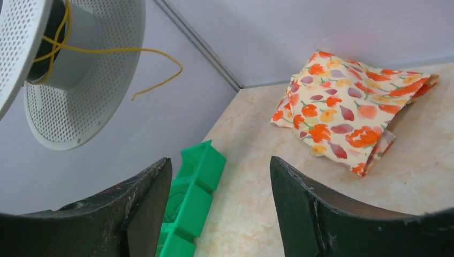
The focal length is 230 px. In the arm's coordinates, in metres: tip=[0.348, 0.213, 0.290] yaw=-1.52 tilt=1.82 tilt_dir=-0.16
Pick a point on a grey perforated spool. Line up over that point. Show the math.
Grey perforated spool: pixel (68, 114)
Spot straight below the gripper: below the image
Gap right in the image ≈ -0.116 m
Gap up in the image ≈ 0.075 m
Image right, in the arm's axes = (cos(yaw), sin(yaw)) = (cos(-1.52), sin(-1.52)) = (0.051, -0.999)
Image up, in the arm's axes = (-sin(yaw), cos(yaw)) = (0.999, 0.051)
Move = gap right · image right + gap up · image up = -0.116 · (0.051, -0.999) + 0.075 · (0.999, 0.051) = (0.069, 0.120) m
Target = tip + move = (0.348, 0.213) + (0.069, 0.120) = (0.417, 0.333) m
Distance to move = √(0.069² + 0.120²) = 0.138 m
Lined up already (within 0.02 m)? 0.138 ≥ 0.02, so no
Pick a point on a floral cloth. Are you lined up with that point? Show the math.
Floral cloth: pixel (346, 97)
Spot straight below the gripper: below the image
Gap right in the image ≈ 0.127 m
Gap up in the image ≈ 0.255 m
Image right, in the arm's axes = (cos(yaw), sin(yaw)) = (cos(-1.52), sin(-1.52)) = (0.051, -0.999)
Image up, in the arm's axes = (-sin(yaw), cos(yaw)) = (0.999, 0.051)
Move = gap right · image right + gap up · image up = 0.127 · (0.051, -0.999) + 0.255 · (0.999, 0.051) = (0.261, -0.114) m
Target = tip + move = (0.348, 0.213) + (0.261, -0.114) = (0.609, 0.099) m
Distance to move = √(0.261² + (-0.114)²) = 0.285 m
Lined up (within 0.02 m)? 0.285 ≥ 0.02, so no
